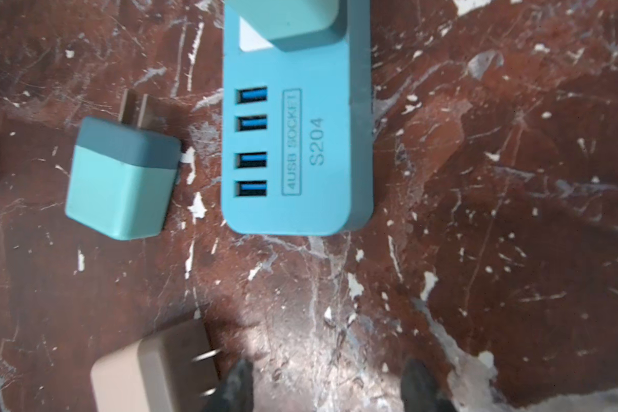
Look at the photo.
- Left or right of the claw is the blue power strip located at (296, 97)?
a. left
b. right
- a.
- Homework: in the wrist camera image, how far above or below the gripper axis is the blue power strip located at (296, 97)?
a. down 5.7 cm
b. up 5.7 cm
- b.
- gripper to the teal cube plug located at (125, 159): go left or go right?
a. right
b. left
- b.
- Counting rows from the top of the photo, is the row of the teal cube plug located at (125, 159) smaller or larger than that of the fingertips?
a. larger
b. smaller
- b.
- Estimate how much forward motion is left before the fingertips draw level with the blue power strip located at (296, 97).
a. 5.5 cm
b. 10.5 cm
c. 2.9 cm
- a.
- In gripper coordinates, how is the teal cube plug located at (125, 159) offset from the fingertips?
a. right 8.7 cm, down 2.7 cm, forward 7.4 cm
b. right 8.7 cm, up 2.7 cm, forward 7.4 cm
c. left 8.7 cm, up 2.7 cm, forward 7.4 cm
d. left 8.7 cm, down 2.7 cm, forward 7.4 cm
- c.
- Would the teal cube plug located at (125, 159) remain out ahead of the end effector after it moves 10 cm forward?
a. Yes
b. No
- b.
